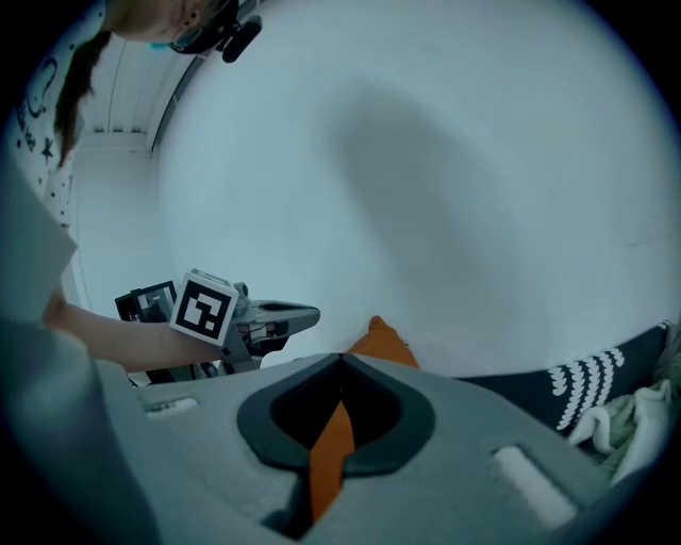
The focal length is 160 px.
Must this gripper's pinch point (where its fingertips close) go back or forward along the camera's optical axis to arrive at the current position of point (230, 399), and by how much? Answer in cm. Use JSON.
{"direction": "back", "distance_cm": 5.3}

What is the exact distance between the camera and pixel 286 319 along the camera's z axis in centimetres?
20.6

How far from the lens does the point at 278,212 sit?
389 millimetres

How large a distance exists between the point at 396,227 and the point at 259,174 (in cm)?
40.6

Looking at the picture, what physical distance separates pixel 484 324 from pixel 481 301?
50 mm

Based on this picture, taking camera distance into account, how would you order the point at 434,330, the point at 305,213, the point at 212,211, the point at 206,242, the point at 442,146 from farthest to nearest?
1. the point at 206,242
2. the point at 212,211
3. the point at 305,213
4. the point at 434,330
5. the point at 442,146

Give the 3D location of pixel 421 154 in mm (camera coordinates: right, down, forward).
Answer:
(141, -211, 231)

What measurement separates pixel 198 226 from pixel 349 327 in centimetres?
84.8

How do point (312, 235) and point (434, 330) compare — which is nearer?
point (434, 330)

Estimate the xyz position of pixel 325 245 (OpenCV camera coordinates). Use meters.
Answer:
(-0.039, -0.063, 0.355)

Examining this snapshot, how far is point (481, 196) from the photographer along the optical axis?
207 mm

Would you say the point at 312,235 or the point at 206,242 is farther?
the point at 206,242

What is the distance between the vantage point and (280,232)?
1.316 feet

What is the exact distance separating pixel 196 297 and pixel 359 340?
335 millimetres

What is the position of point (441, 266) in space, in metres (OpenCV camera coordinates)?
(0.180, -0.012, 0.266)

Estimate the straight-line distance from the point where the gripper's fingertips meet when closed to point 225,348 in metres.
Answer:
0.152

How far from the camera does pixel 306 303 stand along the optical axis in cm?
42.0

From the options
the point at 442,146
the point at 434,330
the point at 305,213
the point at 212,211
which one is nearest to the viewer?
the point at 442,146

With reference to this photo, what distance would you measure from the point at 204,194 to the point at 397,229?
0.801 metres

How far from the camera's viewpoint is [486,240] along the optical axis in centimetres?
22.1

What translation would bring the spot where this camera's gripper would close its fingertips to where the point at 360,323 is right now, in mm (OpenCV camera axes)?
(48, 64, 259)

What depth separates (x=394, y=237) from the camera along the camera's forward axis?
0.954 ft

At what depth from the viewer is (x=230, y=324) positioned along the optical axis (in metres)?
0.162

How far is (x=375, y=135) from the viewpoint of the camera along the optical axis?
0.252 metres

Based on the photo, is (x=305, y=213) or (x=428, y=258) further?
(x=305, y=213)

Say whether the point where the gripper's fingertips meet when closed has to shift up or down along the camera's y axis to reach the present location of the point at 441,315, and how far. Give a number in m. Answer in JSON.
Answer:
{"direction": "down", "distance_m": 0.031}

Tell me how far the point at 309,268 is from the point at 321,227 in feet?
0.350
